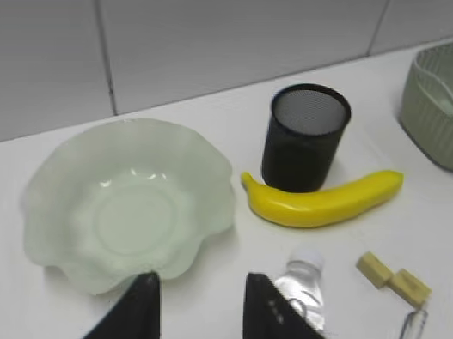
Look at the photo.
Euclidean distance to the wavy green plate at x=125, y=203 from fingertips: 36.8 cm
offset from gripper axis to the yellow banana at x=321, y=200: right 12.9 cm, down 9.1 cm
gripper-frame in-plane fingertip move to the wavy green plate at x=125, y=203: left 8.1 cm, down 11.0 cm
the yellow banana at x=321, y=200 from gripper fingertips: 34.6 cm
